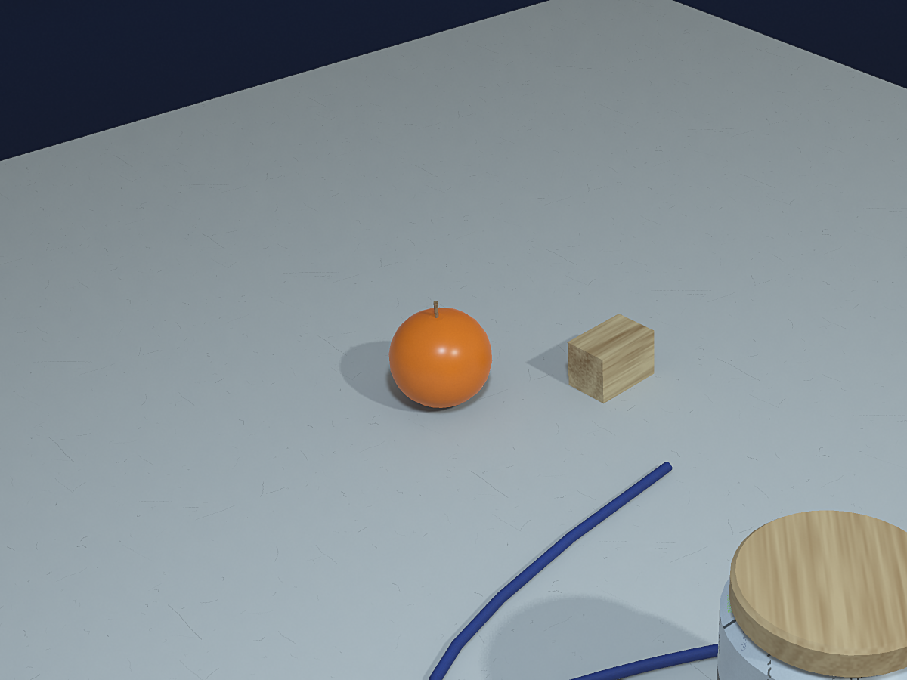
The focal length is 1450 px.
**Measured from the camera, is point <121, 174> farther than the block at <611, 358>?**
Yes.

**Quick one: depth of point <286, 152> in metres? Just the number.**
1.213

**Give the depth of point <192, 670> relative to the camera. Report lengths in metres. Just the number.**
0.706

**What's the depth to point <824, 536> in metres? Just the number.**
0.573

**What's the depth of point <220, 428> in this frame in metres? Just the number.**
0.879

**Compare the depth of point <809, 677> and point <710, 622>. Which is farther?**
point <710, 622>

